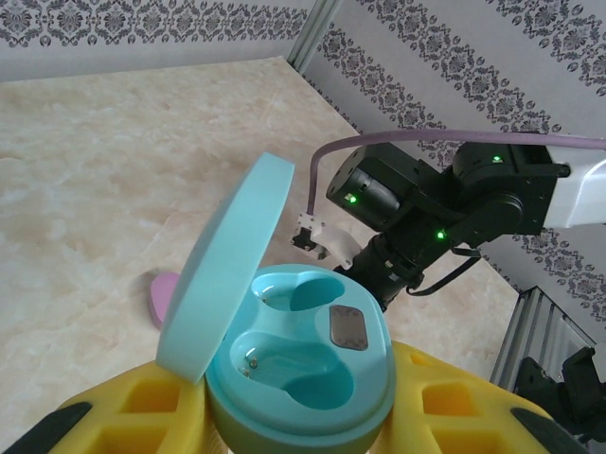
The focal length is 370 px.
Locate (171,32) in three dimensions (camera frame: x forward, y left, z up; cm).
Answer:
(59.0, 19.9, 31.6)

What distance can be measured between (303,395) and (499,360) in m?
0.617

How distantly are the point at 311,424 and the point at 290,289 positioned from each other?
4.4cm

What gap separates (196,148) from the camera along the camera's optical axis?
1.762 feet

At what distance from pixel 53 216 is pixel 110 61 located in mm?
292

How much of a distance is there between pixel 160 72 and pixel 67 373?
47.8cm

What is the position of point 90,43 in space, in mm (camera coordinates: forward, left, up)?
(507, 284, 258)

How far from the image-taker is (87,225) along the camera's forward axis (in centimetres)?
39.5

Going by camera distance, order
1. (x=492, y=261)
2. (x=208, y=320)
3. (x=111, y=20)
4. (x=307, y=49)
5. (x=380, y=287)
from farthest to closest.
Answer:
(x=307, y=49) > (x=492, y=261) > (x=111, y=20) > (x=380, y=287) > (x=208, y=320)

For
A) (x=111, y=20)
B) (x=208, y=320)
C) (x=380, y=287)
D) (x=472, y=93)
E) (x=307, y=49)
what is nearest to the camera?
(x=208, y=320)

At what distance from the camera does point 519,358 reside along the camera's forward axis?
1.960ft

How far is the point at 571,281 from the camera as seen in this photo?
71.1 cm

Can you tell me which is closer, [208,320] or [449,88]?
[208,320]

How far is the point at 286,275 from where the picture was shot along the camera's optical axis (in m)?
0.103

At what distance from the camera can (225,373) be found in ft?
0.227

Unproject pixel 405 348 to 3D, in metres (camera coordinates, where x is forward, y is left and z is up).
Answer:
(0.083, -0.024, -0.027)

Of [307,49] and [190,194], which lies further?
[307,49]

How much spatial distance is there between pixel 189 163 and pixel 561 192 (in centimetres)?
42.6

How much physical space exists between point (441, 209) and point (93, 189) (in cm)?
37.1

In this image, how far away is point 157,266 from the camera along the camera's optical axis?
405 mm

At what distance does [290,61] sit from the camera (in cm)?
87.5

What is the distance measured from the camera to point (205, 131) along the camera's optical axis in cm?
56.9

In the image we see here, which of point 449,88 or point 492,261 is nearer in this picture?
point 449,88
